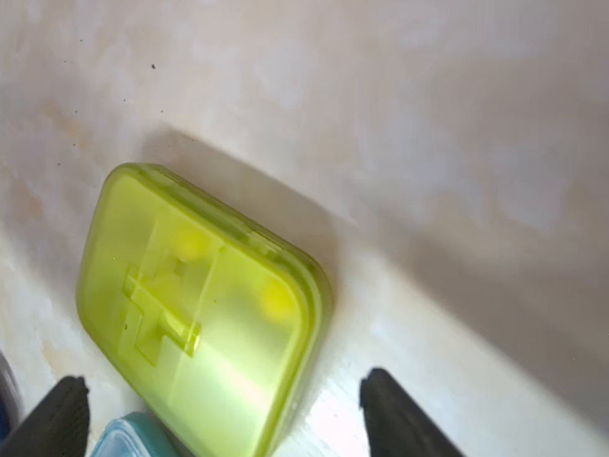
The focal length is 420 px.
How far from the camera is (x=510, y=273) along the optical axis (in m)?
0.119

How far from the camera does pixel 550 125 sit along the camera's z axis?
0.112 m

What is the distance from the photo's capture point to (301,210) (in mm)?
142

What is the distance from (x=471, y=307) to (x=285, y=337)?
5.0 cm

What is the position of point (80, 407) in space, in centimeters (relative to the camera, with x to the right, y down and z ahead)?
(-5.0, 3.6, 9.0)

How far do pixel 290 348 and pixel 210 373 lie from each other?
0.031 meters

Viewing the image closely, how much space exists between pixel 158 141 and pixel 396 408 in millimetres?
127

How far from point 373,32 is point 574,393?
0.323ft

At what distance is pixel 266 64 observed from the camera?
0.466 feet

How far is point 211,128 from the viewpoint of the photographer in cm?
15.4

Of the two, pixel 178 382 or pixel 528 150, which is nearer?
pixel 528 150

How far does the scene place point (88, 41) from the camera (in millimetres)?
182

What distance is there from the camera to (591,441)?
117mm

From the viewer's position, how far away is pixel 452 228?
12.4 cm

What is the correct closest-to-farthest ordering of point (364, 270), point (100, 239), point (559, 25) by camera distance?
point (559, 25)
point (364, 270)
point (100, 239)

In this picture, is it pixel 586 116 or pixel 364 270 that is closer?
pixel 586 116

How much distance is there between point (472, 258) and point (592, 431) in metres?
0.041

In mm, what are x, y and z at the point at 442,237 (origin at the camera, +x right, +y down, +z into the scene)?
(36, 1, 125)

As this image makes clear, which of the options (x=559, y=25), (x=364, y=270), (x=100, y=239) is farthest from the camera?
(x=100, y=239)

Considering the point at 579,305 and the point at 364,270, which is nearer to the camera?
the point at 579,305

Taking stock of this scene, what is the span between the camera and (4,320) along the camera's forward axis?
23.1 centimetres

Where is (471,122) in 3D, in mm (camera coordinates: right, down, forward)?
(43, -27, 118)

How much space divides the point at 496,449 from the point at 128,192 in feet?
0.436
